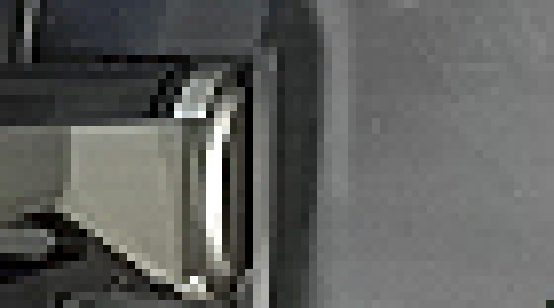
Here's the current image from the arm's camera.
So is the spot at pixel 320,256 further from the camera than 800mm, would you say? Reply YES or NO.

NO

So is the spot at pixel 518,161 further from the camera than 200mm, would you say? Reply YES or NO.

YES

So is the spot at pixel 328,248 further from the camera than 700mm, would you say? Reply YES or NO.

NO

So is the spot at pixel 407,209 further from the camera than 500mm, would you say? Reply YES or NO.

NO

